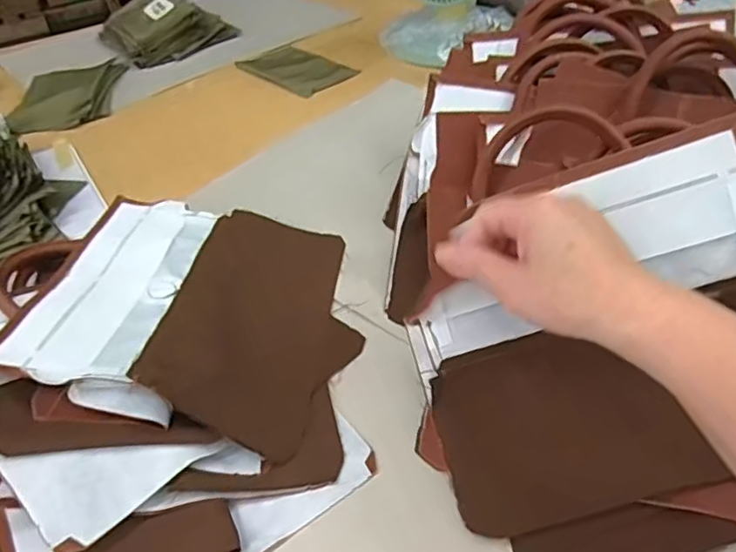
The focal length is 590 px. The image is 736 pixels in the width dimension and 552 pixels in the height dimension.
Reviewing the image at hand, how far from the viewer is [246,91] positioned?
85.9 centimetres

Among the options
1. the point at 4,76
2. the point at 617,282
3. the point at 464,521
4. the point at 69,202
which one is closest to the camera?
the point at 617,282

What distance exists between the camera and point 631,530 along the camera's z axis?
0.335 meters

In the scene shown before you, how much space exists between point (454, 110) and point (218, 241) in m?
0.239

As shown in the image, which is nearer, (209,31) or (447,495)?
(447,495)

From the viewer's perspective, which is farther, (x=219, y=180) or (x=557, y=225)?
(x=219, y=180)

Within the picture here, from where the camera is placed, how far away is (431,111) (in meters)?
0.512

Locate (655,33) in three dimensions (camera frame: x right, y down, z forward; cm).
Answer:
(25.3, -21.4, 52.4)

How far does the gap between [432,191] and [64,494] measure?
347 millimetres

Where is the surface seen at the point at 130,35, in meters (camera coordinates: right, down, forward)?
(-0.407, -0.412, 1.019)

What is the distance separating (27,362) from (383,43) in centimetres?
72.0

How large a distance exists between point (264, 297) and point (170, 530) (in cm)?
19.7

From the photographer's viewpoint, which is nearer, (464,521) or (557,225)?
(557,225)

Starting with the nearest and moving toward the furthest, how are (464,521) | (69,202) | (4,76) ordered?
(464,521)
(69,202)
(4,76)

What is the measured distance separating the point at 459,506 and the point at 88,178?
23.63 inches

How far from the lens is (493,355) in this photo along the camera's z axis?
0.410 metres

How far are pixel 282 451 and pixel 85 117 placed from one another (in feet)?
2.121

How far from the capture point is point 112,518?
354 mm

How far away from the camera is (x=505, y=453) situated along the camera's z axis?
1.249 ft

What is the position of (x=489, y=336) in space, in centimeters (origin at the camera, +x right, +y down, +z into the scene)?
(8.4, 4.2, 41.2)

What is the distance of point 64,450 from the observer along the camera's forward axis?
362 millimetres

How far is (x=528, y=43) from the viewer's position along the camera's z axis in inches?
20.89

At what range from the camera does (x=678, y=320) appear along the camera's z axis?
28.2cm
